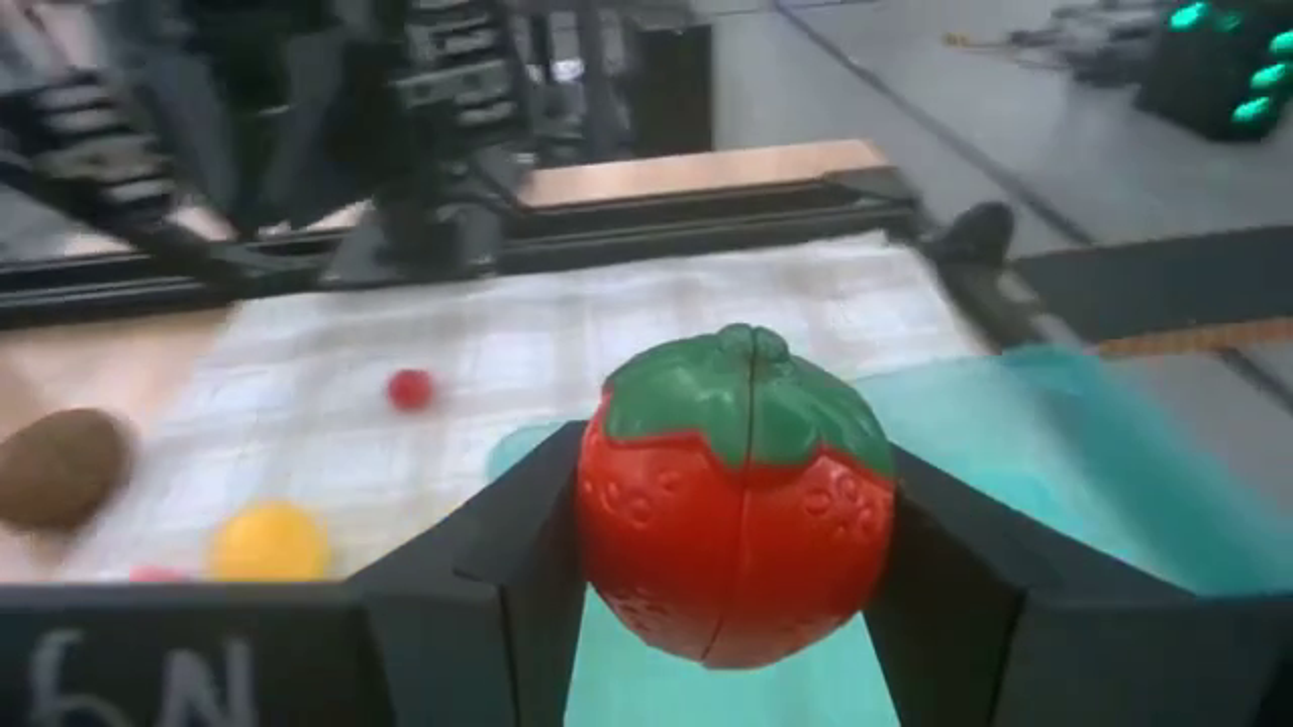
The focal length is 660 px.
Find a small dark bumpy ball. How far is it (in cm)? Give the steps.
Position in the image: (65, 457)
Edges: (66, 410), (66, 530)
Size in pixels = 530 - 410 = 120 px
Actual size ≈ 6.0 cm
Distance from the camera = focal length · actual size / size in pixels = 660 · 6.0 / 120 = 33.0 cm
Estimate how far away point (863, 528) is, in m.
0.078
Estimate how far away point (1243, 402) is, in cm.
137.8
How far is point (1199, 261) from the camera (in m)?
1.881
